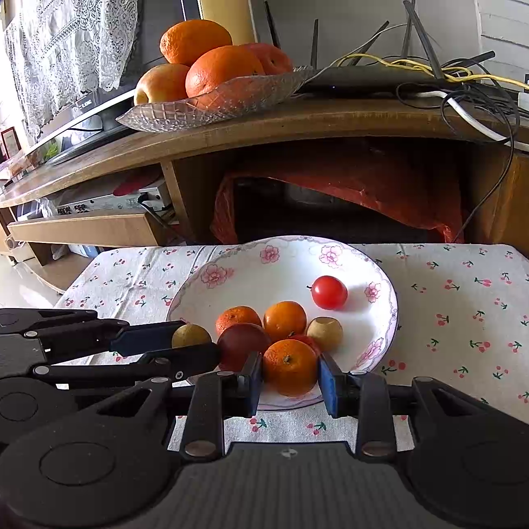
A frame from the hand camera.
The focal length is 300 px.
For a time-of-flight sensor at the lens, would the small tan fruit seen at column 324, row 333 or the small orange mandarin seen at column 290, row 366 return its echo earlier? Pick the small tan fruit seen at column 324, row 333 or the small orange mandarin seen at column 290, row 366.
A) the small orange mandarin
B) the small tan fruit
A
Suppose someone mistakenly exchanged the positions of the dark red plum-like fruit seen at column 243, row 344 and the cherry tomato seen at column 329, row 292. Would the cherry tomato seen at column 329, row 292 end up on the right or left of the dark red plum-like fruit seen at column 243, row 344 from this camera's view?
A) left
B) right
A
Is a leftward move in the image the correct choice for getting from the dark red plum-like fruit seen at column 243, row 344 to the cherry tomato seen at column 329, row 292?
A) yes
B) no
B
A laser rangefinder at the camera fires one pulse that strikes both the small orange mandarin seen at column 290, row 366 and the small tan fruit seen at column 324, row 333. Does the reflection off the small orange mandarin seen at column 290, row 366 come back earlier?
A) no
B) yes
B
